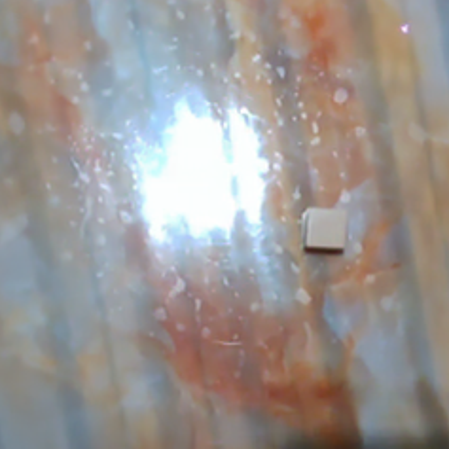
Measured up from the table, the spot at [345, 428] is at 0 centimetres.
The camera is 44 centimetres above the table.
